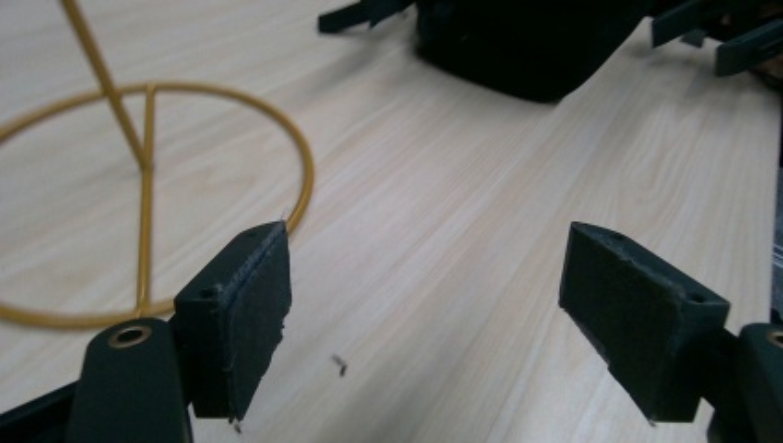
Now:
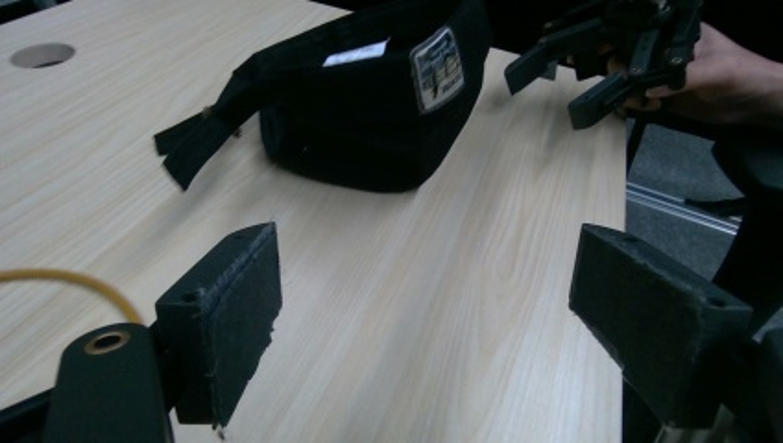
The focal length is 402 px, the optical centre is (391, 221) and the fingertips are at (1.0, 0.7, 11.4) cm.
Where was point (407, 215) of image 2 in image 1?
[546, 121]
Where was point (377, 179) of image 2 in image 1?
[522, 85]
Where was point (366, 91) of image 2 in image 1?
out of view
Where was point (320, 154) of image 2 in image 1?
[474, 48]
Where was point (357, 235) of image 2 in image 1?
[498, 126]
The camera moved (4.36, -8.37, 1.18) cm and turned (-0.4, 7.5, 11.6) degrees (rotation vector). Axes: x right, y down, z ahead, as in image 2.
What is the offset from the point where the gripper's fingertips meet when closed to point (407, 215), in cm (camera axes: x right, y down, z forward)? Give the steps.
Same point in image 1: (546, 121)
Lens distortion: small
With the camera's turn undone = (546, 121) rotated by (0.4, -7.5, -11.6) degrees = (466, 99)
Parallax in y = 99 - 215 = -116 px
Pixels from centre = 99 - 221 = -122 px
Depth = (focal length * move down - pixels from centre * move ahead) / parallax = (402 * (-8.37) - (-122) * 1.18) / (-116) = (-3364.74 - (-143.96)) / (-116) = -3220.78 / (-116) = 27.8 cm
Right of the camera = (x - centre x) * depth / focal length = (407 - 391) * 27.8 / 402 = 1.1 cm
Down from the camera = (y - centre y) * depth / focal length = (215 - 221) * 27.8 / 402 = -0.4 cm
From the fingertips = (right, down, depth) - fingertips = (1.1, -0.4, 27.8) - (1.0, 0.7, 11.4) = (0.1, -1.1, 16.4) cm
Would the fingertips close on that exact spot? no
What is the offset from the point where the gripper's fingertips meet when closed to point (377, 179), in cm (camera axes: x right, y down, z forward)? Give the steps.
Same point in image 1: (522, 85)
Lens distortion: small
With the camera's turn undone = (522, 85) rotated by (0.4, -7.5, -11.6) degrees = (437, 68)
Parallax in y = 68 - 179 = -111 px
Pixels from centre = 68 - 221 = -153 px
Depth = (focal length * move down - pixels from centre * move ahead) / parallax = (402 * (-8.37) - (-153) * 1.18) / (-111) = (-3364.74 - (-180.54)) / (-111) = -3184.2 / (-111) = 28.7 cm
Right of the camera = (x - centre x) * depth / focal length = (377 - 391) * 28.7 / 402 = -1.0 cm
Down from the camera = (y - centre y) * depth / focal length = (179 - 221) * 28.7 / 402 = -3.0 cm
From the fingertips = (right, down, depth) - fingertips = (-1.0, -3.0, 28.7) - (1.0, 0.7, 11.4) = (-2.0, -3.7, 17.3) cm
Would the fingertips close on that exact spot? no
